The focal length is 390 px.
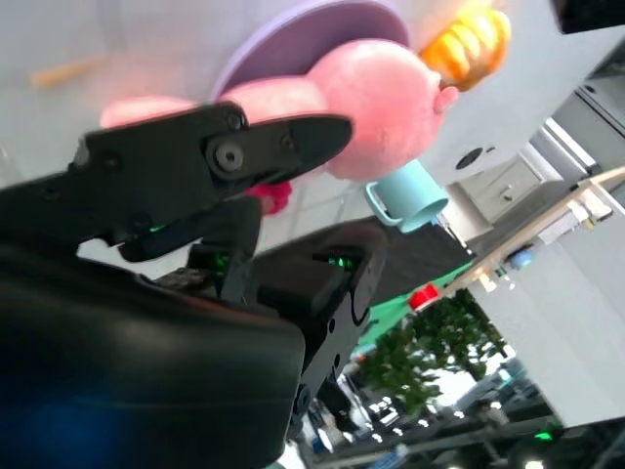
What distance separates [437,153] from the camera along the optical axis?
618 millimetres

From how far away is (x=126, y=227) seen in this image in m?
0.073

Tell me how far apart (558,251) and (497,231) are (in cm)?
34.7

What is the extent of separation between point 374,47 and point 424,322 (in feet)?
14.539

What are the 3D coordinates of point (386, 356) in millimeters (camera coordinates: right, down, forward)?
(801, 1340, 4340)

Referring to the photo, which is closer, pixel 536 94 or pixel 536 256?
pixel 536 94

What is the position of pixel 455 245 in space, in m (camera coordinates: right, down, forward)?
(0.419, 0.025, 1.148)

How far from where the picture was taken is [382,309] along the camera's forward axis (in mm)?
1069

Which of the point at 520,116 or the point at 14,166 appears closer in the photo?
the point at 14,166

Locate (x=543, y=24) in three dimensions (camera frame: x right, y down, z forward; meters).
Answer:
(0.274, -0.255, 0.456)

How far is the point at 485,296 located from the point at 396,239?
1.781 m

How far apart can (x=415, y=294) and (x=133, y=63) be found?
983mm

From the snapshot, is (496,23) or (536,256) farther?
(536,256)

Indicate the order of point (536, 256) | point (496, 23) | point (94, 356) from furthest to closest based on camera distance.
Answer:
point (536, 256)
point (496, 23)
point (94, 356)

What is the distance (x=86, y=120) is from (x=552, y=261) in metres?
2.389

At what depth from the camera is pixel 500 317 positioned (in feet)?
8.270

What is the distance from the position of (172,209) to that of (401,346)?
455.9 centimetres

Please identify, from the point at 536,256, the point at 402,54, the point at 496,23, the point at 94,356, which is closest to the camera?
the point at 94,356

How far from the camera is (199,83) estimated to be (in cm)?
28.3

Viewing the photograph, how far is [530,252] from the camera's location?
216.4 cm

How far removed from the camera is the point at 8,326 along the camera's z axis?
1.99 inches

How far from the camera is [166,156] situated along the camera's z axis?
0.078 meters

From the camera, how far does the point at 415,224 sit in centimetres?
54.4
